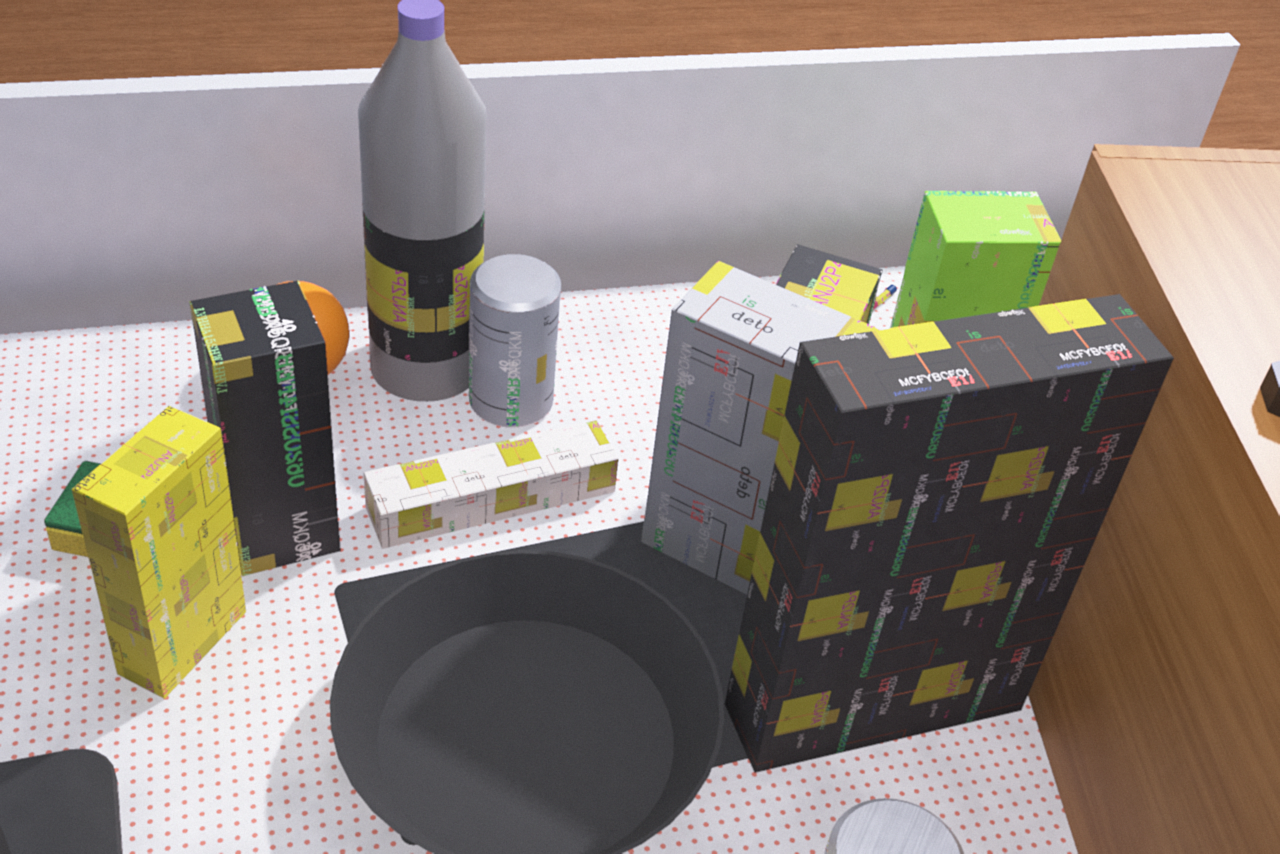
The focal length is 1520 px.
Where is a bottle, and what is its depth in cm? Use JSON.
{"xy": [421, 209], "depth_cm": 105.1}
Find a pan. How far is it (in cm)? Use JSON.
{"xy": [526, 708], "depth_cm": 96.9}
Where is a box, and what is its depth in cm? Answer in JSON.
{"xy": [271, 421], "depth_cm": 95.0}
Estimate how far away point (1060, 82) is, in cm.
132.3
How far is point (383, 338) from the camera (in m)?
1.144
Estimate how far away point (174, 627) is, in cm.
93.2
